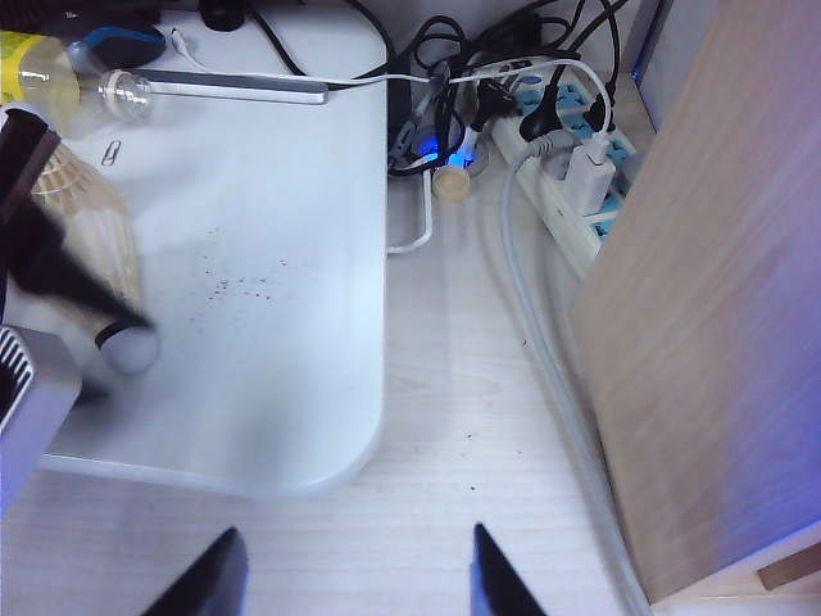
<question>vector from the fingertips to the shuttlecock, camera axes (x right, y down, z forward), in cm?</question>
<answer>-18.6, -10.1, 23.8</answer>
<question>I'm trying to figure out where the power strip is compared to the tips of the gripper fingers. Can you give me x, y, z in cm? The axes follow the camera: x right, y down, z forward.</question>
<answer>13.1, -8.9, 34.2</answer>
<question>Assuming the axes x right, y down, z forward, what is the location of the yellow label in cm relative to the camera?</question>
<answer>-27.0, -17.6, 39.0</answer>
